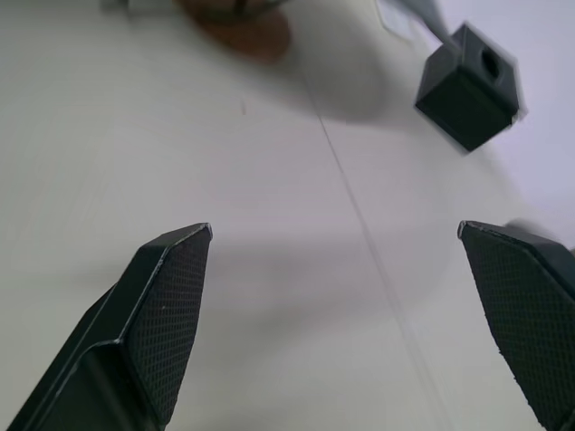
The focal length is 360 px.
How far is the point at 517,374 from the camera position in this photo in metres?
0.08

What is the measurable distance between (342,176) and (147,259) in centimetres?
28.6

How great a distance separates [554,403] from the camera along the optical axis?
0.218 feet

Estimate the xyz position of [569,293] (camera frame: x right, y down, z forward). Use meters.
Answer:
(0.049, 0.014, 0.062)

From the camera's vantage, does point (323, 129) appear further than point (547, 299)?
Yes

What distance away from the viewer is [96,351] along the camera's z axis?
0.182ft

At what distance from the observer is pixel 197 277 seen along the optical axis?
90 millimetres

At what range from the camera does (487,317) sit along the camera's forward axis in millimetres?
91

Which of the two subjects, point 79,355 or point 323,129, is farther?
point 323,129

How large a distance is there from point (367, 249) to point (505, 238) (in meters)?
0.23

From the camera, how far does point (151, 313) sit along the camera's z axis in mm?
64

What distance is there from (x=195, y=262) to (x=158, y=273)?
0.83 inches

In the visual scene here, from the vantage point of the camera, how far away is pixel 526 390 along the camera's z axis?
0.244 ft

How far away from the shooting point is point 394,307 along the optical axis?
28.5 cm

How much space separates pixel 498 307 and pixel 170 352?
7.5 cm

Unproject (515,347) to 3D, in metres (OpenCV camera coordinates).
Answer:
(0.050, 0.029, 0.077)

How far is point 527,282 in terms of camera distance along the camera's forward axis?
72 mm

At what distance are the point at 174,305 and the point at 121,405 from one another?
0.02 m

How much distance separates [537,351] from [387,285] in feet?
0.75

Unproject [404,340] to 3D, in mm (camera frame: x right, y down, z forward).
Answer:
(90, 96, 274)

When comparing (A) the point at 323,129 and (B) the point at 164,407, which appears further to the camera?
(A) the point at 323,129
